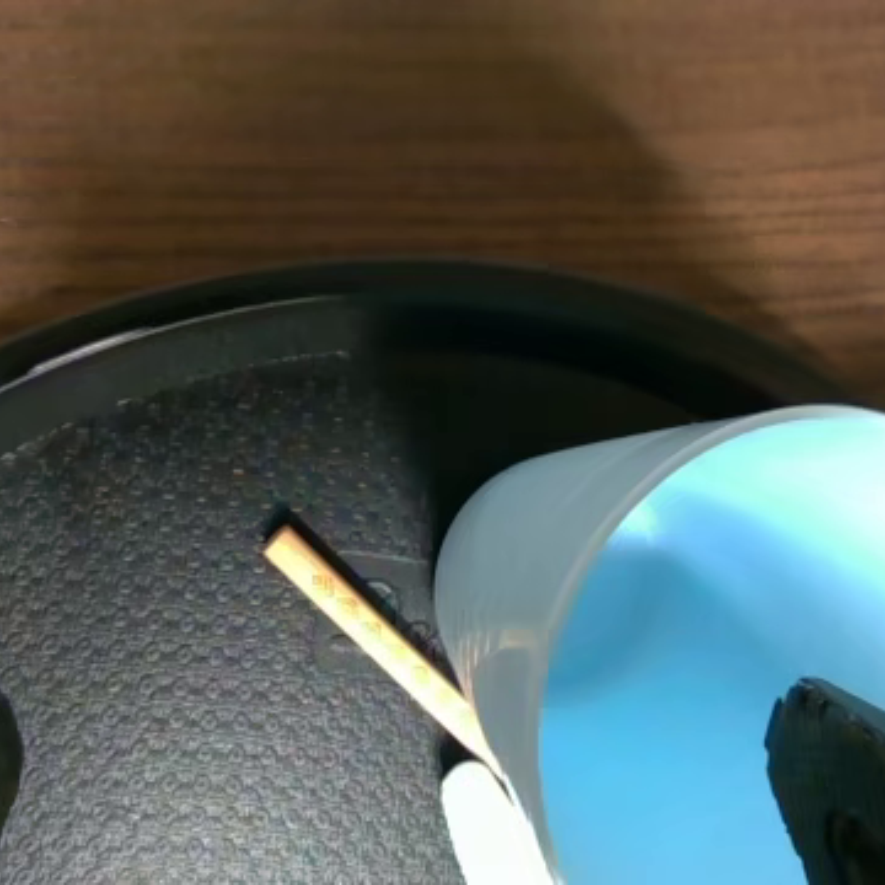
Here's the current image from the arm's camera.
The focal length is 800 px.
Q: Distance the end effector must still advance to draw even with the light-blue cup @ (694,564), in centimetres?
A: ~6.3 centimetres.
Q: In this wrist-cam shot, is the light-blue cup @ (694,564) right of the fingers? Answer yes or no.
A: Yes.
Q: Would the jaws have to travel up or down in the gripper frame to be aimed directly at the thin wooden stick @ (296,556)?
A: Down.
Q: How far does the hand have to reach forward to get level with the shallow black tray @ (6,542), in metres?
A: ~0.059 metres.
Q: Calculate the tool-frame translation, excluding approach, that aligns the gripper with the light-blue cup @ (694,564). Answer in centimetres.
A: 6.1 centimetres to the right / 2.0 centimetres down.
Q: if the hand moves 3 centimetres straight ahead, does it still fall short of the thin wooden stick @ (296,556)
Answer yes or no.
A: Yes.
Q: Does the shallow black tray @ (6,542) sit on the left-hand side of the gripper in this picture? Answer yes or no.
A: Yes.
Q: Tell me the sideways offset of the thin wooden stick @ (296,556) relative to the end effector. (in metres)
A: 0.020 metres to the left.
